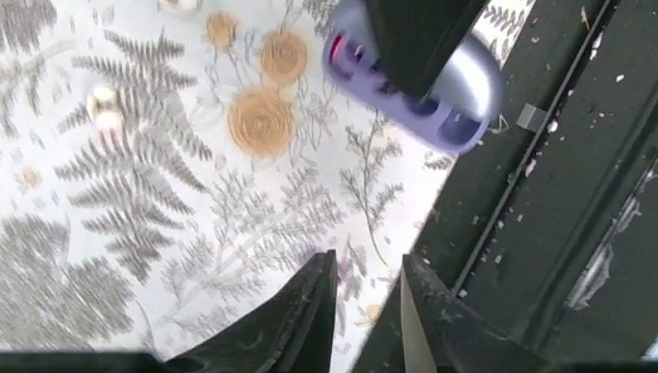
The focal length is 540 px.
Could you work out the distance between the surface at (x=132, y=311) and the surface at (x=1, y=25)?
The estimated distance from the surface at (x=1, y=25) to the surface at (x=132, y=311) is 19.5 cm.

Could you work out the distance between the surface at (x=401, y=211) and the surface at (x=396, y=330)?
The estimated distance from the surface at (x=396, y=330) to the surface at (x=401, y=211) is 8.2 cm.

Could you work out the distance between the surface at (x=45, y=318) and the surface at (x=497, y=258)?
The estimated distance from the surface at (x=497, y=258) to the surface at (x=45, y=318) is 31.0 cm.

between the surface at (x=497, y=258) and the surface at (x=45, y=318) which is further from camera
Of the surface at (x=497, y=258) and the surface at (x=45, y=318), the one sitting further away is the surface at (x=45, y=318).

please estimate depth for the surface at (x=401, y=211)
The range from the camera to the surface at (x=401, y=211) is 32.5 cm.

